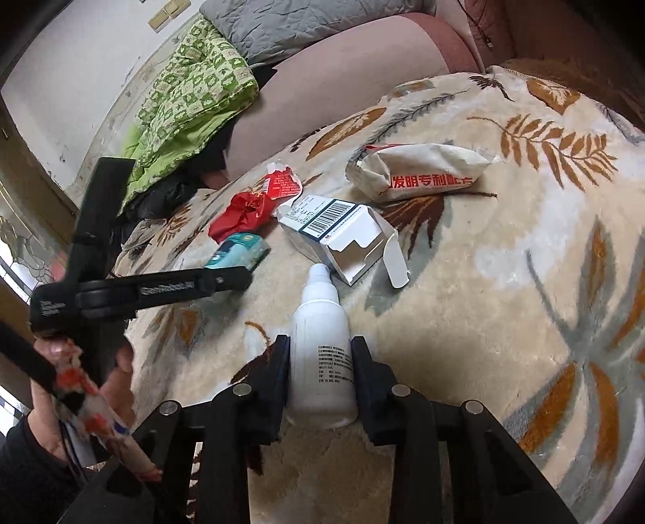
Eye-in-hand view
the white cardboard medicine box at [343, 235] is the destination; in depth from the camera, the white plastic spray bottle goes farther
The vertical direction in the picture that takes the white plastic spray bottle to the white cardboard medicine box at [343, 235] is up.
